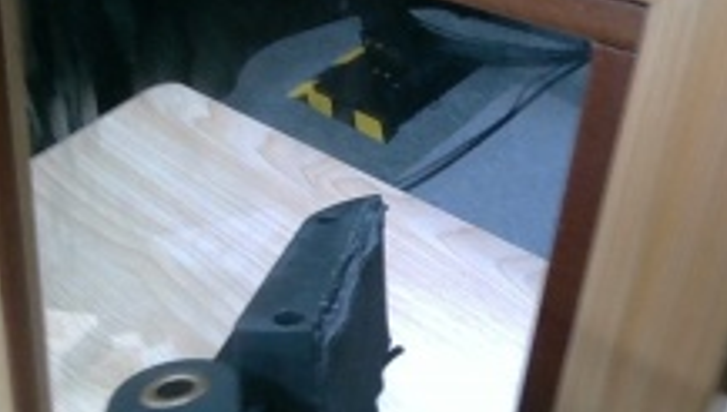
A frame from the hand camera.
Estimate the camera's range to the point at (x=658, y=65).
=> 6.6 cm
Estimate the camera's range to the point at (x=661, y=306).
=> 7.2 cm
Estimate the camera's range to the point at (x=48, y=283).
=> 24.2 cm
